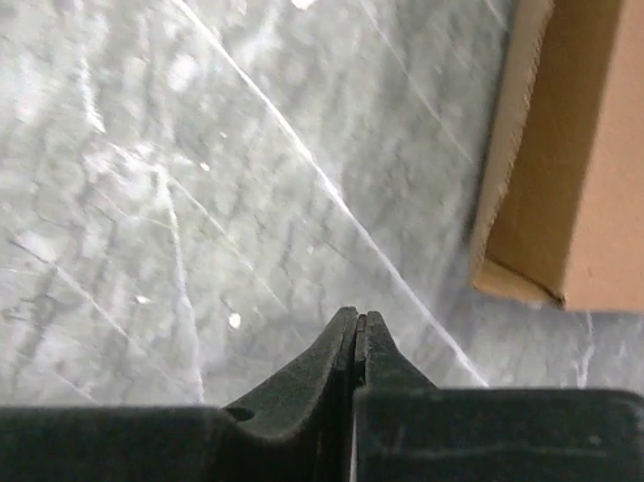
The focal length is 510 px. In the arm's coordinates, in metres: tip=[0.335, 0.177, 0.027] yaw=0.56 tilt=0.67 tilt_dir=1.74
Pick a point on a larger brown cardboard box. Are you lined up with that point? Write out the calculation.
Larger brown cardboard box: pixel (634, 189)
Where the gripper would land if lowered vertically: (351, 291)
Gap right in the picture ≈ 0.061 m
Gap up in the picture ≈ 0.039 m
Picture right, in the arm's axes = (cos(yaw), sin(yaw)) = (cos(0.56), sin(0.56)) = (0.847, 0.531)
Picture up, in the arm's axes = (-sin(yaw), cos(yaw)) = (-0.531, 0.847)
Move = gap right × picture right + gap up × picture up = 0.061 × (0.847, 0.531) + 0.039 × (-0.531, 0.847) = (0.031, 0.065) m
New position = tip + move = (0.335, 0.177) + (0.031, 0.065) = (0.366, 0.242) m
Distance to move = √(0.031² + 0.065²) = 0.072 m
Lined up (within 0.02 m)? 0.072 ≥ 0.02, so no
